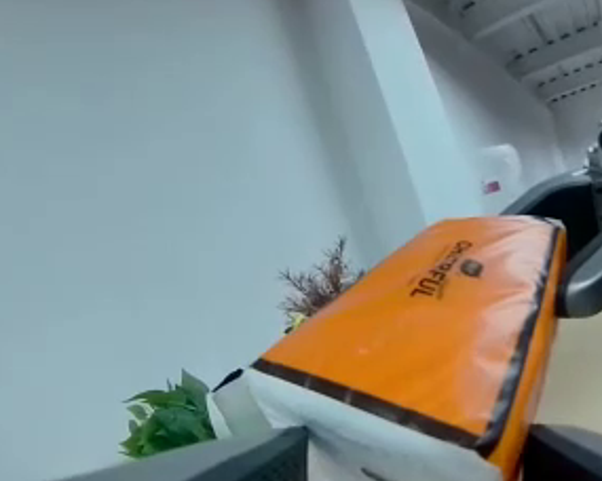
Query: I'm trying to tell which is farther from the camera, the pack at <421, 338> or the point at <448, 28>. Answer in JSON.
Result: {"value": "point at <448, 28>"}
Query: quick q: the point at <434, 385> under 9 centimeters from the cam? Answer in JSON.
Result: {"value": true}
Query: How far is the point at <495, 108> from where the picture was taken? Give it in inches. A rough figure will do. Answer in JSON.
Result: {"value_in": 111}
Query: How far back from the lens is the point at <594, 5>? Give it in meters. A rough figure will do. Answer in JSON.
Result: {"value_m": 2.34}
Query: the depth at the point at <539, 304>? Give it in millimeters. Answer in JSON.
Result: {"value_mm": 76}
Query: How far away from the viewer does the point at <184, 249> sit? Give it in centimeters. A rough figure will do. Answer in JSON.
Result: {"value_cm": 92}
